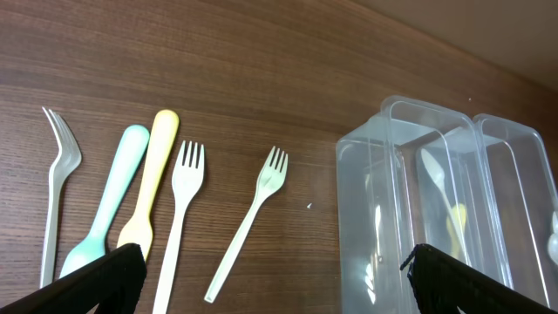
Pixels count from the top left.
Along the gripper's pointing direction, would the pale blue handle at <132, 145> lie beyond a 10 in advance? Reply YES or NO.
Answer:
NO.
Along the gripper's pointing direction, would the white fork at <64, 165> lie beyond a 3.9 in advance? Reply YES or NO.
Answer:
YES.
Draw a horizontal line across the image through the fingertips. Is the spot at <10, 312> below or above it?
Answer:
Below.
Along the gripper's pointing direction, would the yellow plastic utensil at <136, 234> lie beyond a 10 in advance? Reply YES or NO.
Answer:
NO.
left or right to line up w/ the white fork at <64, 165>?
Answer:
Left.
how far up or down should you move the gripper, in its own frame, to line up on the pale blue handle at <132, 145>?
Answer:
1.1 in down.
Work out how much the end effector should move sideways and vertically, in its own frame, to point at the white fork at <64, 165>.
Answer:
6.9 in to the left / 1.4 in down.
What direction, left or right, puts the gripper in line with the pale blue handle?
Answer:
Left.
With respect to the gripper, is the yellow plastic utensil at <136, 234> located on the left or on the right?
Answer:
Left.
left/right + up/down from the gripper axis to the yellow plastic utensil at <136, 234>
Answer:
4.7 in to the left / 3.5 in down.
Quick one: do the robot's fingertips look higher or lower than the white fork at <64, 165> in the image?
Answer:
Lower.
